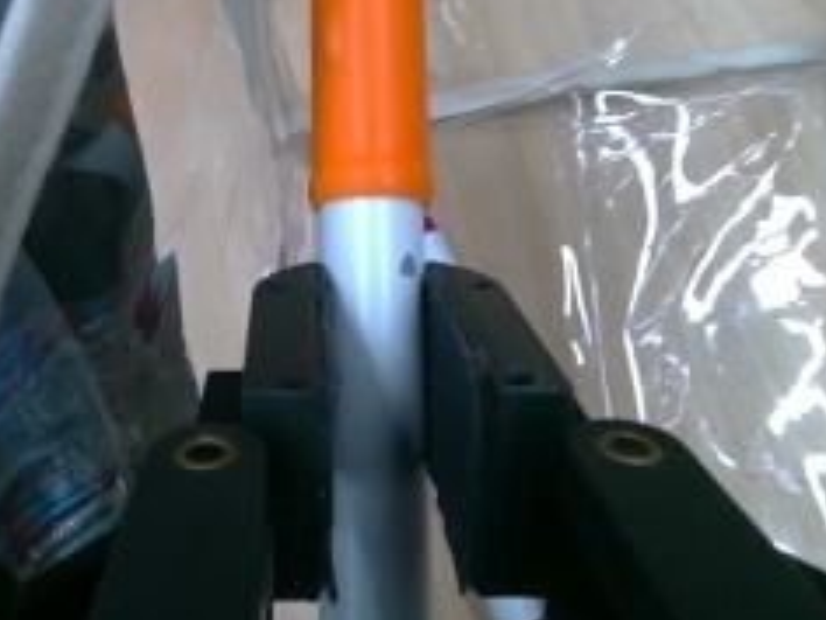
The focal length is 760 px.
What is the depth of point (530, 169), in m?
0.275
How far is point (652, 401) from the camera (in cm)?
25.7
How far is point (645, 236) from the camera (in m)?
0.266
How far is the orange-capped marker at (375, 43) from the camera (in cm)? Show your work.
Physical size: about 1.6 cm
Edges: (313, 43), (421, 43)
Size in the image = 421 - 313 = 108 px
Distance = focal length * physical size / size in the image = 760 * 1.6 / 108 = 11.3 cm
